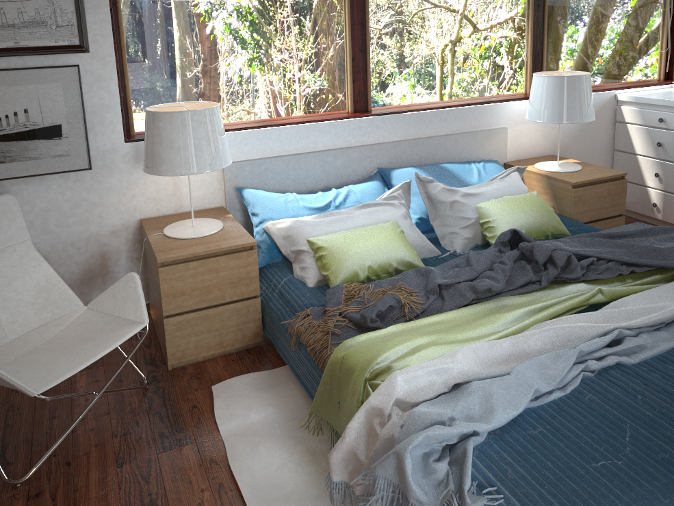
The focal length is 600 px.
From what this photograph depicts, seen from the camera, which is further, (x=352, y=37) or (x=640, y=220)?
(x=640, y=220)

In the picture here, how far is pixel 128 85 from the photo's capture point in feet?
9.59

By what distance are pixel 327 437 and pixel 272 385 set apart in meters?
0.39

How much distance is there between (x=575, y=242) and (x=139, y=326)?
190 cm

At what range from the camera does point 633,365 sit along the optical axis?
207cm

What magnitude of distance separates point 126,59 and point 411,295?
1.82 m

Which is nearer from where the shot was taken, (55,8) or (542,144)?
(55,8)

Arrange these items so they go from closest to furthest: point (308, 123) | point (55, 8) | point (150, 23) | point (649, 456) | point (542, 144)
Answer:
point (649, 456) < point (55, 8) < point (150, 23) < point (308, 123) < point (542, 144)

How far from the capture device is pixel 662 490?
5.18ft

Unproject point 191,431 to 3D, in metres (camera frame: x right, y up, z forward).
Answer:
(-0.53, -0.64, 2.34)

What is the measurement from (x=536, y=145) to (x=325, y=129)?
5.17 feet

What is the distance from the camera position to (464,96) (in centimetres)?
379

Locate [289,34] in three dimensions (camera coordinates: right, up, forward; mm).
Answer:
(-269, 1209, 3186)

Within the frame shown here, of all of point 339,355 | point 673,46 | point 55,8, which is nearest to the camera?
point 339,355

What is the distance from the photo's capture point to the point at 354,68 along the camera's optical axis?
11.2 ft

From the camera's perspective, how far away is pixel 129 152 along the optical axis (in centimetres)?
292

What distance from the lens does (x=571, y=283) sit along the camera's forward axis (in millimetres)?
2474

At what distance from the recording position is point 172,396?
2.55 metres

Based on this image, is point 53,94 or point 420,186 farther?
point 420,186

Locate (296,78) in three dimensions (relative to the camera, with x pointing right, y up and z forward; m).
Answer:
(-0.23, 0.98, 3.29)

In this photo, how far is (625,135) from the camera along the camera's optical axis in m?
4.17

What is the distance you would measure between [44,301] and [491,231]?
2061 mm

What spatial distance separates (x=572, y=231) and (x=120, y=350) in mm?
2332
